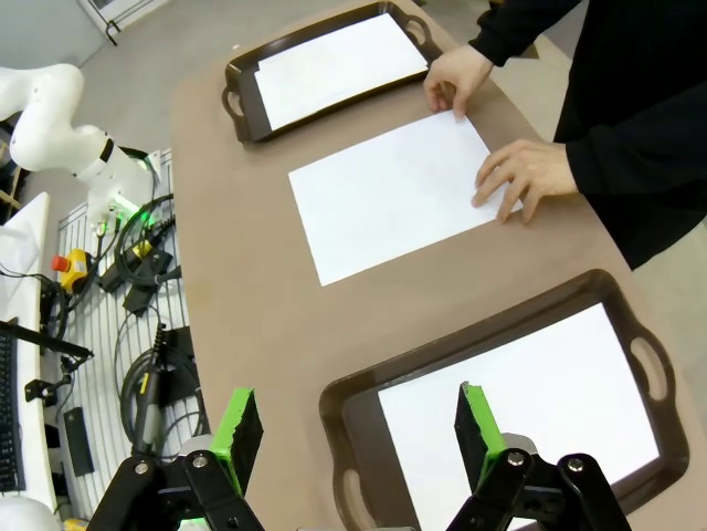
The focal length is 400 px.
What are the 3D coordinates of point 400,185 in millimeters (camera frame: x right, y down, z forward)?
(72, -120, 509)

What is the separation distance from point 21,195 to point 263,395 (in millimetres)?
3071

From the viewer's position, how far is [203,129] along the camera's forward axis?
657mm

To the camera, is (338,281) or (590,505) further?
(338,281)

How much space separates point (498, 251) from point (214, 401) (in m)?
0.39

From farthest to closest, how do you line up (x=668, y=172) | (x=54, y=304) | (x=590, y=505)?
1. (x=54, y=304)
2. (x=668, y=172)
3. (x=590, y=505)

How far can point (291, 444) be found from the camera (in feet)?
1.42

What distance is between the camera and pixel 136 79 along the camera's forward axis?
223.8 centimetres

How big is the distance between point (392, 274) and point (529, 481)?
1.279 feet

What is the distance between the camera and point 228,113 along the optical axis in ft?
2.12

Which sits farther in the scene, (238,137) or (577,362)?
(238,137)

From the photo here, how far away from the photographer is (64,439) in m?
0.67

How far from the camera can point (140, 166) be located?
2.511 ft

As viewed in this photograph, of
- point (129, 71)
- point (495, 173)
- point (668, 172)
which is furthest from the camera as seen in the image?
point (129, 71)

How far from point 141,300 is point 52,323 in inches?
15.38

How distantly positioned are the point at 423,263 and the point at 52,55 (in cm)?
412.7

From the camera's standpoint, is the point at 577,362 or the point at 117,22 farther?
the point at 117,22

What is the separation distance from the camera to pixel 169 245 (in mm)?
686

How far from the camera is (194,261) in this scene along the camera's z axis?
55.9 cm

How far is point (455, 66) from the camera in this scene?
46.8 centimetres

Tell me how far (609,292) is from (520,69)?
1604 millimetres

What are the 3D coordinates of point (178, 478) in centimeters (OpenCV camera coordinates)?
(-4.5, 5.4, 9.3)

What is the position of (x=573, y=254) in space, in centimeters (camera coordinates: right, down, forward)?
(26.3, -2.7, 41.0)
